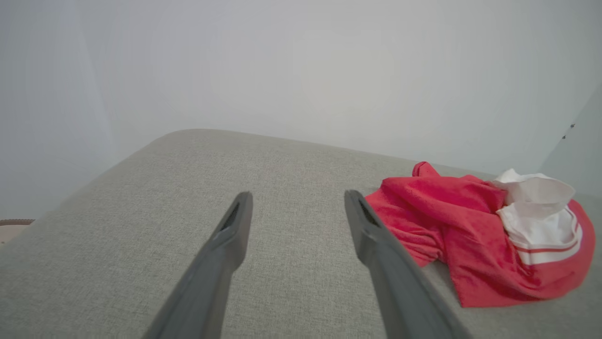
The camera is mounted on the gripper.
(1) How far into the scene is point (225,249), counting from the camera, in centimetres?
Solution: 7.4
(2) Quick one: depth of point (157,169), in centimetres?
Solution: 35.3
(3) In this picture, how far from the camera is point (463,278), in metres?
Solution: 0.214
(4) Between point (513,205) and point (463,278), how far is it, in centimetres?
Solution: 9.3
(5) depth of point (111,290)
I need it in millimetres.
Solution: 199
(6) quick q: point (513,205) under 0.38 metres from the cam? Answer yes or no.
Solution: yes
